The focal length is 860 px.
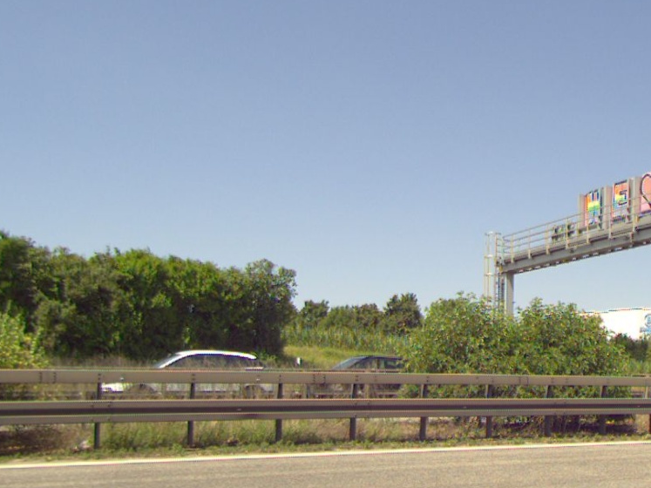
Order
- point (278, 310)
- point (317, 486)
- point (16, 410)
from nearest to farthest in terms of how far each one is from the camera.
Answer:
point (317, 486) < point (16, 410) < point (278, 310)

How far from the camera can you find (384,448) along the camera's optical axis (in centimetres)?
1279

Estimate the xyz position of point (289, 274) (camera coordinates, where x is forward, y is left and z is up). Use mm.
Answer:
(39145, 1463, -1323)

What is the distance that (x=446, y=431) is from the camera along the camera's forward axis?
48.3 ft

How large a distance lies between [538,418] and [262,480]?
830cm

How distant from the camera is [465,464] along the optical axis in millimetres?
10774

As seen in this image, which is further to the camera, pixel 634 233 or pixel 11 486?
pixel 634 233

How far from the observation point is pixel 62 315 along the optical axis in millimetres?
35465

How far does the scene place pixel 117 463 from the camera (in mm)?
11296

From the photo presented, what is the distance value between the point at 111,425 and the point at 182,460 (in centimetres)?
255

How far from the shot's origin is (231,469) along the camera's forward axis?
10682 millimetres

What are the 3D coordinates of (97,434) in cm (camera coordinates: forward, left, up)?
(1323, 334, -274)

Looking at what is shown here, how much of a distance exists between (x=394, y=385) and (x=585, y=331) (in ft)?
13.7

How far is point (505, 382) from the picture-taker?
1641cm

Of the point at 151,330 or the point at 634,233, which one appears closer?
the point at 634,233

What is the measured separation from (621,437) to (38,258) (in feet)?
88.4

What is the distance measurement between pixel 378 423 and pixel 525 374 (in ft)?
9.52

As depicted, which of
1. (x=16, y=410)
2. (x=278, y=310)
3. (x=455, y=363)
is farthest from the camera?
(x=278, y=310)

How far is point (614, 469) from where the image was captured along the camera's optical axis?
10432mm

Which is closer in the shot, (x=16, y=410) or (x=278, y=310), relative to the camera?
(x=16, y=410)

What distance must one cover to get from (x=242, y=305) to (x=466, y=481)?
95.7ft

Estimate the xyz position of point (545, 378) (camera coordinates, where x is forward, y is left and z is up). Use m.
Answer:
(16.18, -4.28, -2.49)

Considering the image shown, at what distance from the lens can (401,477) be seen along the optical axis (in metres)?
9.66
